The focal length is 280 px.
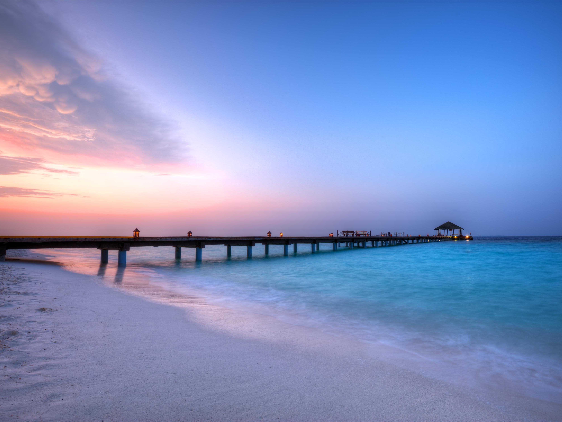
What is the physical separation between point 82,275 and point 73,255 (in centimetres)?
3034

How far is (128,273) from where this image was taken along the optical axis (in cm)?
1949

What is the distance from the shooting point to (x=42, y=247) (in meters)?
21.1

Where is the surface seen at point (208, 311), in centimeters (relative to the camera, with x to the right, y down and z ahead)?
(-237, 329, 933)

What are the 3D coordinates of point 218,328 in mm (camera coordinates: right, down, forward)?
(-1566, 2966, 7187)

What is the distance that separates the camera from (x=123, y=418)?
3096 millimetres

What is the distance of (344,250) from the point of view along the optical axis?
192 feet

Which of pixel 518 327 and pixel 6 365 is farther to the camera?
pixel 518 327

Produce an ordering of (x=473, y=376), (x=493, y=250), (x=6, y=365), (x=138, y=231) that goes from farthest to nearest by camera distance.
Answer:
1. (x=493, y=250)
2. (x=138, y=231)
3. (x=473, y=376)
4. (x=6, y=365)

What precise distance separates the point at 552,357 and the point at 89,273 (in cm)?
2158

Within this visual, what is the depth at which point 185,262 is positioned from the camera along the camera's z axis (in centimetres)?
3092

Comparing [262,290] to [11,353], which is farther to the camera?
[262,290]

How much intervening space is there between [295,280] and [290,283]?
1.22 meters

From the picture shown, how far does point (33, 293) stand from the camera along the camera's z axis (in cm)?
907

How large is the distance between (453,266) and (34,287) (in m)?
30.0

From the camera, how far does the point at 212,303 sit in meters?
11.0

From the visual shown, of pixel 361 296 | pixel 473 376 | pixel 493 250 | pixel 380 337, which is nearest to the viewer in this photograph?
pixel 473 376

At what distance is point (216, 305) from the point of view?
1068cm

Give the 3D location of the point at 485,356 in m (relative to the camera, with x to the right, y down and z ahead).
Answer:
(4.70, 3.33, 6.40)

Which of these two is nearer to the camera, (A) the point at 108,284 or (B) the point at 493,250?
(A) the point at 108,284

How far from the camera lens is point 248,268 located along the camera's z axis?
1045 inches

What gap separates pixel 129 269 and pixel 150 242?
4849mm

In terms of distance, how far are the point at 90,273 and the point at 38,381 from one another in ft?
55.0
